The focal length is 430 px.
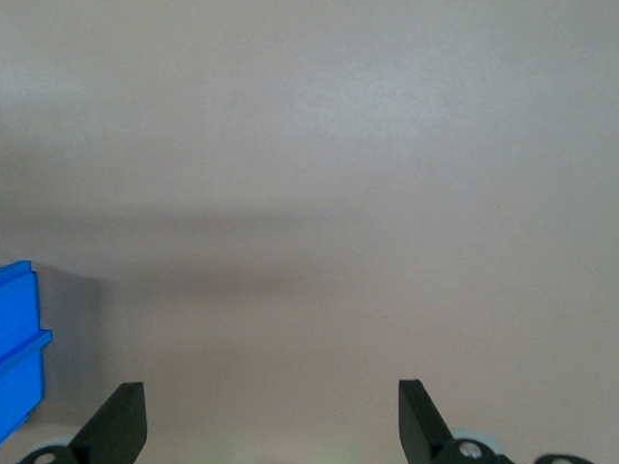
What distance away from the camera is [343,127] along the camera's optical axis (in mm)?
616

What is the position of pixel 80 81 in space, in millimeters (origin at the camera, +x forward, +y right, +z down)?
(615, -333, -219)

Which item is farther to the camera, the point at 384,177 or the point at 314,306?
the point at 314,306

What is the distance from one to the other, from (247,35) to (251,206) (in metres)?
0.24

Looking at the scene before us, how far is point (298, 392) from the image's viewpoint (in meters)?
0.70

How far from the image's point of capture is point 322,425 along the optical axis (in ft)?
2.32

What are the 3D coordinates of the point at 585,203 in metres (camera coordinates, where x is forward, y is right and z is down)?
(0.626, 0.399, -0.042)

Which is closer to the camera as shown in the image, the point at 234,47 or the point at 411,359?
the point at 234,47

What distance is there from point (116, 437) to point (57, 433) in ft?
2.52

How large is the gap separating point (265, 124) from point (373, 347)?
0.38 meters

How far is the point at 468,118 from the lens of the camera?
608 mm

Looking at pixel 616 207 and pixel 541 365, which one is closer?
pixel 616 207

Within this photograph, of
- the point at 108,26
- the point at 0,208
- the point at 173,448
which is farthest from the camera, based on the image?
the point at 173,448

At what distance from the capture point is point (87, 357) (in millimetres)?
698

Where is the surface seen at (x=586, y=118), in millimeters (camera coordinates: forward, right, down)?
(604, 387, -159)

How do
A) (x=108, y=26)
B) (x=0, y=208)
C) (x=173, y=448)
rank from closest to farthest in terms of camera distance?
(x=108, y=26), (x=0, y=208), (x=173, y=448)

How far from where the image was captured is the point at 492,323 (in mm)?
665

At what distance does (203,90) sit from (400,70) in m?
0.28

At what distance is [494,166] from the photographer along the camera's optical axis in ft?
2.03

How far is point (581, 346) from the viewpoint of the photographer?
668mm

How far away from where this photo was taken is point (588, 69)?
1.939ft

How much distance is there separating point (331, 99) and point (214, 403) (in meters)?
0.52

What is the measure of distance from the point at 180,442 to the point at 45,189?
468 mm
